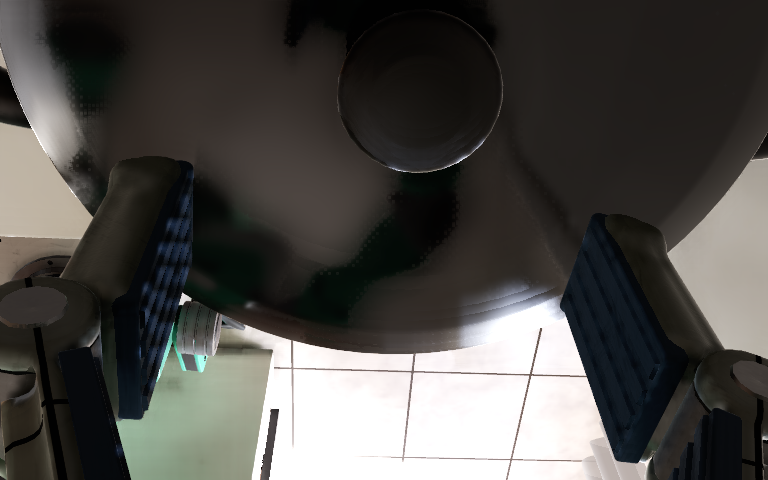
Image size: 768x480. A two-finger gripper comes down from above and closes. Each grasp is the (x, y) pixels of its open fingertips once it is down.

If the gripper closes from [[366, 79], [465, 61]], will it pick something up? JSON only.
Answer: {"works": false, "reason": "too_narrow"}

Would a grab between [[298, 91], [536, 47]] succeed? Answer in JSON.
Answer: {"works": true}

